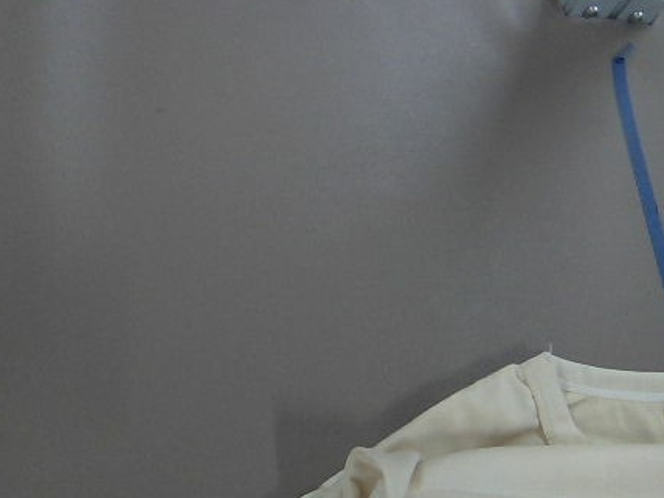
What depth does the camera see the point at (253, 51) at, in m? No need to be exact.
Approx. 0.40 meters.
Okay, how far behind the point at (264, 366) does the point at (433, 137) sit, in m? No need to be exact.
Approx. 0.08 meters.
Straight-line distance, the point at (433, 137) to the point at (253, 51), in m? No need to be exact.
Approx. 0.11 meters.
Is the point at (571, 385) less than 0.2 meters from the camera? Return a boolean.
False
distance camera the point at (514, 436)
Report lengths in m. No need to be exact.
Approx. 0.35 meters.
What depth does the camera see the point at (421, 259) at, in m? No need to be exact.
Approx. 0.37 meters.
